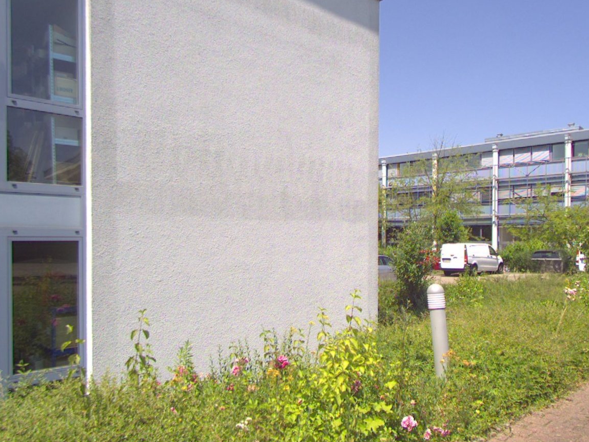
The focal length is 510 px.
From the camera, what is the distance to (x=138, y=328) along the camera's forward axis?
22.6 feet

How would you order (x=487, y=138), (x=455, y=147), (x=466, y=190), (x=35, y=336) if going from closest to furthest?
(x=35, y=336) → (x=466, y=190) → (x=455, y=147) → (x=487, y=138)

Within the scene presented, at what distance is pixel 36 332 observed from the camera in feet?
24.0

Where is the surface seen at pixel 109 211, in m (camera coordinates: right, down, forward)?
(-2.41, -0.11, 6.68)

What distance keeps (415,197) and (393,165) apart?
3.38m

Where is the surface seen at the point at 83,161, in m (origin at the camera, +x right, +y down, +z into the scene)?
(-2.70, -0.72, 6.62)

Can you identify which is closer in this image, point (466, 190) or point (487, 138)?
point (466, 190)

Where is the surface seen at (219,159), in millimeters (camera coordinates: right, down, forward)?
(-1135, -887, 7822)

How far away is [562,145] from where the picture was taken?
141ft

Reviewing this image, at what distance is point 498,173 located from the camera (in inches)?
1743

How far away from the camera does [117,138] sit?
675 cm

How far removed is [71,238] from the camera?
655 cm

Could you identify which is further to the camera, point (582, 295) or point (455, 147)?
point (455, 147)

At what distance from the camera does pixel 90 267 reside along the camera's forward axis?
659 cm

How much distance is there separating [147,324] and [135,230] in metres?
1.26

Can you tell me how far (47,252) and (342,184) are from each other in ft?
17.0

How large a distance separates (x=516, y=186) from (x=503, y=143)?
3.77 meters

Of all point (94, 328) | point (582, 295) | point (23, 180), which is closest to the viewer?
point (23, 180)

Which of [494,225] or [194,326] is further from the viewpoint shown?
[494,225]

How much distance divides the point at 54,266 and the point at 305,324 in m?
4.17

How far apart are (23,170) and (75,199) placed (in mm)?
690

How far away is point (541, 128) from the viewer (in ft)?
161

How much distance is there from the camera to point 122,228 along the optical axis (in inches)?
267
